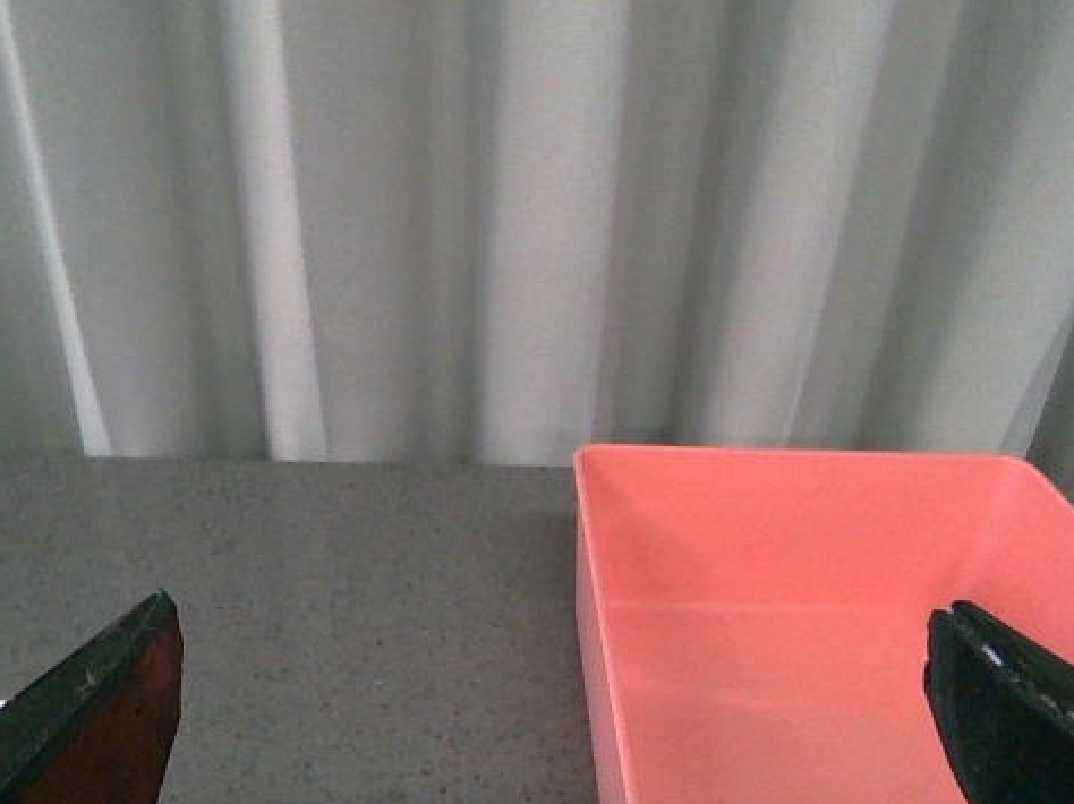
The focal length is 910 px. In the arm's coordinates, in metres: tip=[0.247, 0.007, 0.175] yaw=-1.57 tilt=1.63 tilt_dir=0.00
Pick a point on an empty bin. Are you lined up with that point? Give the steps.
Empty bin: at (805, 685)
Spot straight below the gripper: below the image
Gap right in the image ≈ 0.168 m
Gap up in the image ≈ 0.284 m
Image right, in the arm's axes = (cos(yaw), sin(yaw)) = (cos(-1.57), sin(-1.57)) = (0.001, -1.000)
Image up, in the arm's axes = (-sin(yaw), cos(yaw)) = (1.000, 0.001)
Move = gap right × image right + gap up × image up = 0.168 × (0.001, -1.000) + 0.284 × (1.000, 0.001) = (0.284, -0.168) m
Goal = tip + move = (0.247, 0.007) + (0.284, -0.168) = (0.531, -0.161) m
Length of the move = √(0.284² + (-0.168)²) = 0.330 m
Lined up (within 0.02 m)? 0.330 ≥ 0.02, so no
